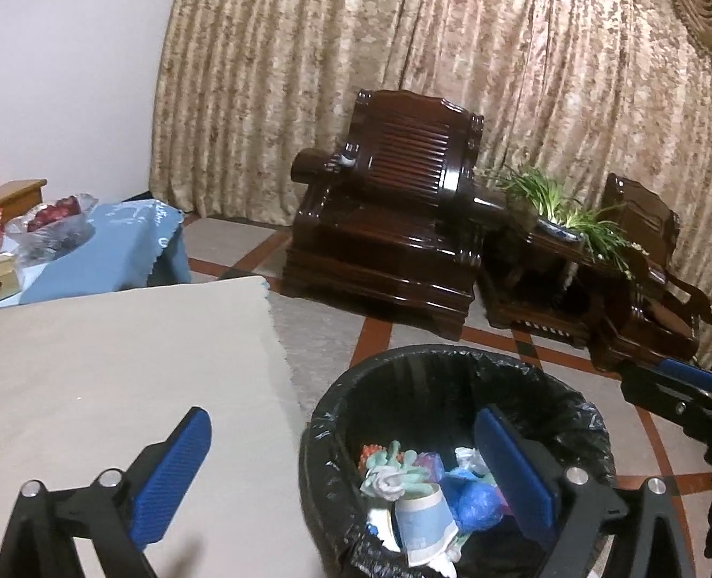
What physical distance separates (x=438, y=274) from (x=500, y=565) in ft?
3.57

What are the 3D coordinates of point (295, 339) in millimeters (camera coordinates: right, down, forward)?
(-223, 185, 1182)

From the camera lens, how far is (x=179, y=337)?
1.255 ft

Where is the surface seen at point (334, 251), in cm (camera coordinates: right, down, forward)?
(-8.3, -15.0, 129.3)

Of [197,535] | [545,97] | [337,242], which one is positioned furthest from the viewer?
[545,97]

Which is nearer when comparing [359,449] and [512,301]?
[359,449]

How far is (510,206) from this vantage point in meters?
1.61

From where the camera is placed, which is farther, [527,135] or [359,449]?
[527,135]

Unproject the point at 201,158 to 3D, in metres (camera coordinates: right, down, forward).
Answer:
(-1.068, -0.934, 1.989)

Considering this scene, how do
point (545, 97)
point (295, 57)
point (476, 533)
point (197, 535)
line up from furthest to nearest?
point (295, 57)
point (545, 97)
point (476, 533)
point (197, 535)

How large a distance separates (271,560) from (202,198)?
7.709ft

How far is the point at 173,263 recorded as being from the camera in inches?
38.21

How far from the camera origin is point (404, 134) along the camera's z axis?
1.61 metres

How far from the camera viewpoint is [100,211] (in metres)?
0.74

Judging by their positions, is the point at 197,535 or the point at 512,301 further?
the point at 512,301

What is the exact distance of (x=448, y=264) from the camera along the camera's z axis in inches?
48.33

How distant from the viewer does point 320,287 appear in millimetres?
1373

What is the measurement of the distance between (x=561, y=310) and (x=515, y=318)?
350 millimetres

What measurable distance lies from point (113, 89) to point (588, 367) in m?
3.19

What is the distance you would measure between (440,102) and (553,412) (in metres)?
1.68

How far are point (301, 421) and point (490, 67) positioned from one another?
2012 millimetres

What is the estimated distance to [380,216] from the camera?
1500mm

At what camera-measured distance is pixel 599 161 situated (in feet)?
4.89
